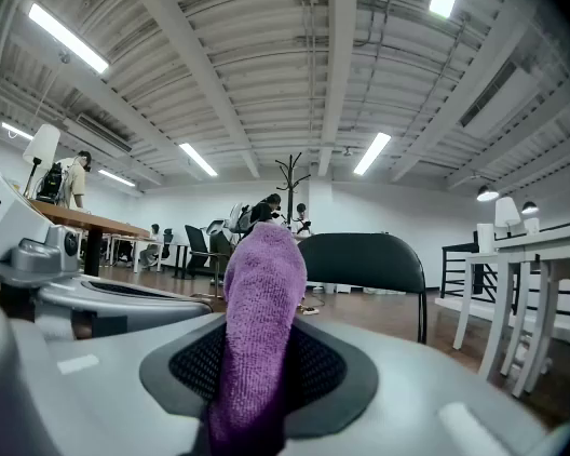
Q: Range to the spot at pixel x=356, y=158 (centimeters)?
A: 345.1 cm
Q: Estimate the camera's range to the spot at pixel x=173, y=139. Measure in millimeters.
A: 2629 mm
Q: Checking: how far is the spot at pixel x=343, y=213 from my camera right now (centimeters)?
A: 368.0 cm
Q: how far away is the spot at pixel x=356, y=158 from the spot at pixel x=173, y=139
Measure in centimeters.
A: 394.9 cm
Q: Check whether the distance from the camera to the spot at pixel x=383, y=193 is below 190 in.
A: Yes
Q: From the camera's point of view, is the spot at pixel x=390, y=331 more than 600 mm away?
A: Yes
